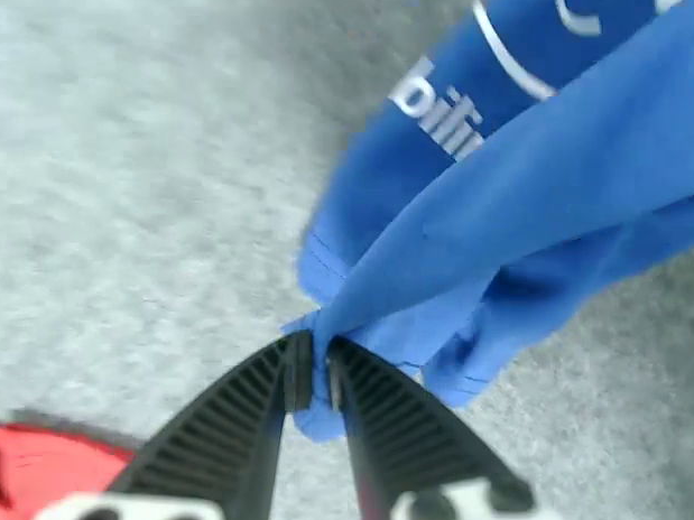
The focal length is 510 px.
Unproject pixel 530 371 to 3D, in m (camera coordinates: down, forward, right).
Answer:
(0.049, 0.221, 0.080)

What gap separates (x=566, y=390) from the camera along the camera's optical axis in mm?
221

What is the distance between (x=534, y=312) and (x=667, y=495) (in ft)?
0.39

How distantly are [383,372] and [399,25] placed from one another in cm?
13.9

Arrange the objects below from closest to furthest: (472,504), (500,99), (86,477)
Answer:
(472,504) < (500,99) < (86,477)

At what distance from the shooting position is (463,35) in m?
0.19

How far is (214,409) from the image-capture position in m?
0.10

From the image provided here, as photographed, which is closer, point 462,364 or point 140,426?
point 462,364

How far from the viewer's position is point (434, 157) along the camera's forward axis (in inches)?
7.78

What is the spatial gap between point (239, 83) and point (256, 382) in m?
0.14

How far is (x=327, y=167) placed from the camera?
21.0cm

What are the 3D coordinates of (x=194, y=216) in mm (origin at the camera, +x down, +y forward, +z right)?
(-19, 223, -67)

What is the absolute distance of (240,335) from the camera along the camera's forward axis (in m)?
0.23

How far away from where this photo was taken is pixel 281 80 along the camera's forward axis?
0.20 metres

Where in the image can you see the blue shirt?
[527,203]

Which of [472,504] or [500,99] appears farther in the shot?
[500,99]

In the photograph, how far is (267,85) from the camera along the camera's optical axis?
204 millimetres

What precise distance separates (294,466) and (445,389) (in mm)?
97
